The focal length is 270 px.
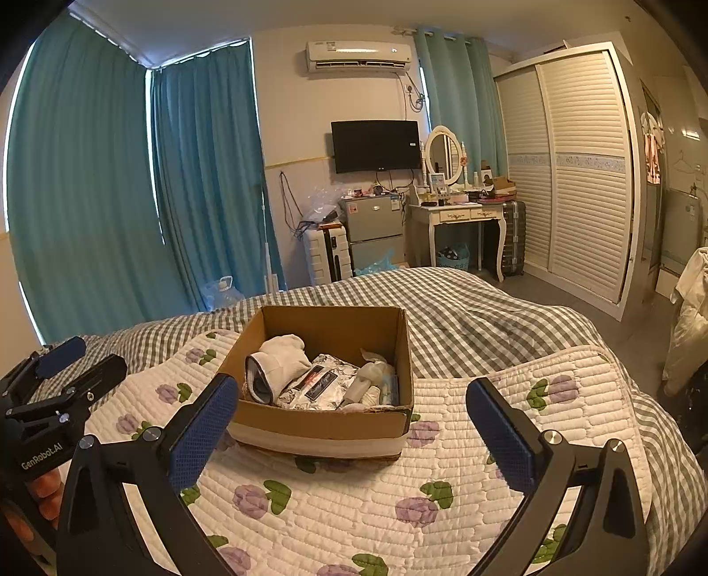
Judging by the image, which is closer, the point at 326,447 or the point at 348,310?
the point at 326,447

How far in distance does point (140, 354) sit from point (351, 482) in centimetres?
45.9

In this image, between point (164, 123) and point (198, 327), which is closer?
point (198, 327)

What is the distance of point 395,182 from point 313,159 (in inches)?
27.49

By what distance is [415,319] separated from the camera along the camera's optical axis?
52.3 centimetres

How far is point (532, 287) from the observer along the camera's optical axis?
77.75 inches

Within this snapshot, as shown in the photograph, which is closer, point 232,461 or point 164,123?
point 232,461

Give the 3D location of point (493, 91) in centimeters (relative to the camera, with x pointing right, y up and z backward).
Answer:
(137.5, 203.2, -184.9)

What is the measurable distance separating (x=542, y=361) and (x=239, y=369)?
0.405m

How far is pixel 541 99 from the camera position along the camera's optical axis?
141.8 centimetres

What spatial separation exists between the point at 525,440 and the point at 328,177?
2186mm

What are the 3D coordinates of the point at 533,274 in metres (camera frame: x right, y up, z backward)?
(1.701, 0.217, -2.168)

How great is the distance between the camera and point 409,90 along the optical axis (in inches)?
72.59

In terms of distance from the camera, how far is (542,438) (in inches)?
2.39

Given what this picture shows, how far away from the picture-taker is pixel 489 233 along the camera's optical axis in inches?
86.64

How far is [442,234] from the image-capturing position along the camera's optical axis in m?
2.190

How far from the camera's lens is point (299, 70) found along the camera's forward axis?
1.618 meters
